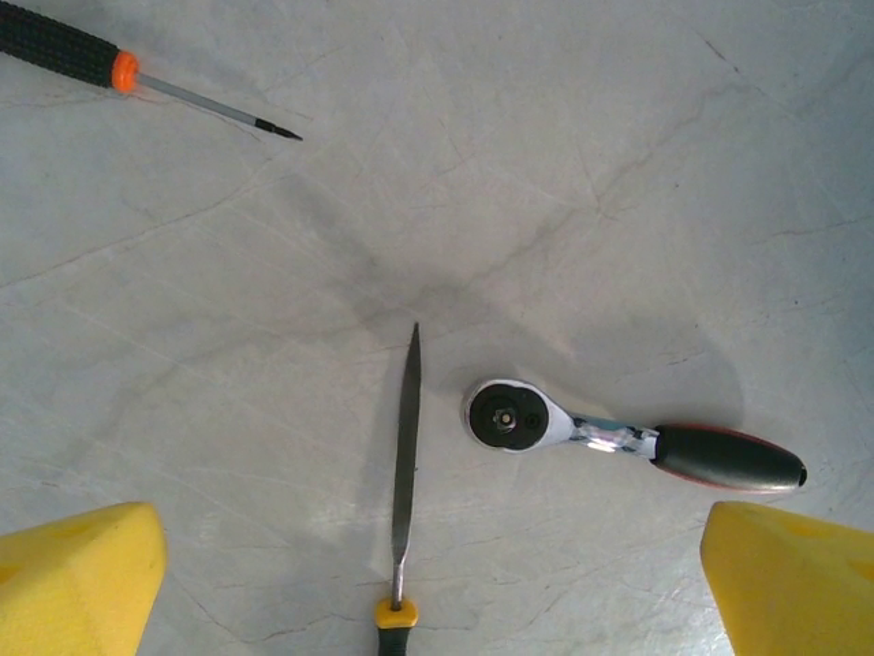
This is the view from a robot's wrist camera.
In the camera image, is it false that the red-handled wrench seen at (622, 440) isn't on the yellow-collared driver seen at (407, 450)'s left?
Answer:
no
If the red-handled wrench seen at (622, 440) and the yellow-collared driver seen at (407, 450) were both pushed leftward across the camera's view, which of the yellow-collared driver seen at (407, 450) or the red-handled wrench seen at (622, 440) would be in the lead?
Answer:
the yellow-collared driver
